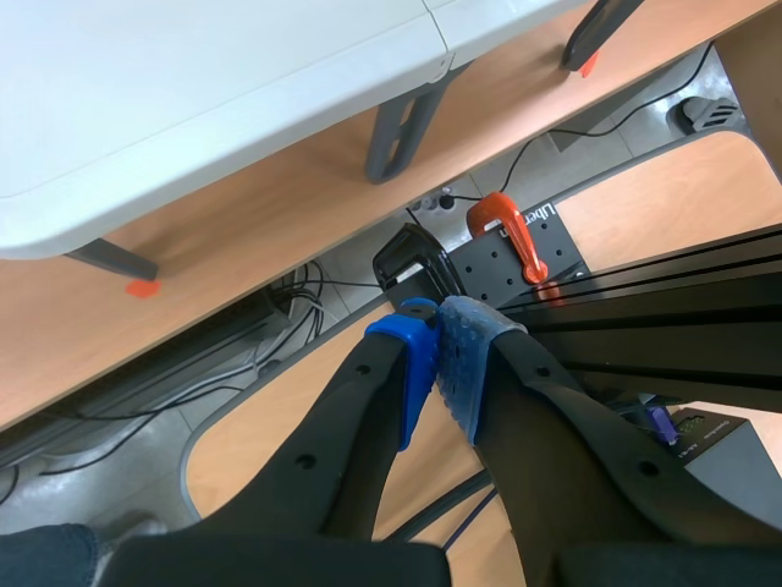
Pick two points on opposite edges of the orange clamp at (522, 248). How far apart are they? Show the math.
Physical span ≈ 10.1 cm
Endpoints: (477, 203), (547, 273)
Apparent span = sqrt((547 - 477)^2 + (273 - 203)^2) = 99 px
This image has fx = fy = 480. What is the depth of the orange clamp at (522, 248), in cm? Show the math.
Distance = focal length * physical span / apparent span = 480 * 10.1 / 99 = 49.0 cm
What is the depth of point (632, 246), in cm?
49.7
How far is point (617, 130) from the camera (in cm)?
133.5
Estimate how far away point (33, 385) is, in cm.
41.6
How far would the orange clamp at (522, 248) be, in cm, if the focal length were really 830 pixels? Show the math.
Distance = focal length * physical span / apparent span = 830 * 10.1 / 99 = 84.7 cm
